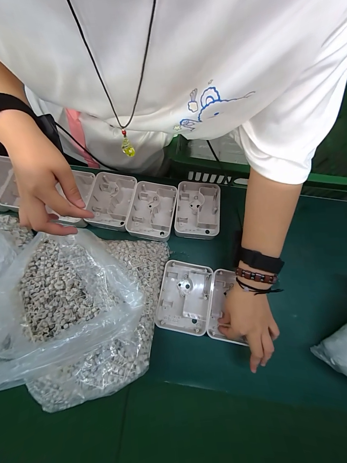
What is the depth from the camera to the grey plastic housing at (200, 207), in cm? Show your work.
Edges: (197, 182), (197, 238)
True size across the view ≈ 13.3 cm
Size in pixels = 238 - 182 = 56 px
Focal length ≈ 190 px
Depth = focal length · true size / size in pixels = 190 · 13.3 / 56 = 45.1 cm
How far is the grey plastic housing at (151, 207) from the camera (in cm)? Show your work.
Edges: (157, 183), (147, 239)
True size across the view ≈ 13.4 cm
Size in pixels = √((157 - 147)² + (239 - 183)²) = 57 px
Depth = focal length · true size / size in pixels = 190 · 13.4 / 57 = 44.7 cm
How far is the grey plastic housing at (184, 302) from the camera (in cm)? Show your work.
Edges: (192, 264), (178, 332)
True size across the view ≈ 14.3 cm
Size in pixels = √((192 - 178)² + (332 - 264)²) = 69 px
Depth = focal length · true size / size in pixels = 190 · 14.3 / 69 = 39.4 cm
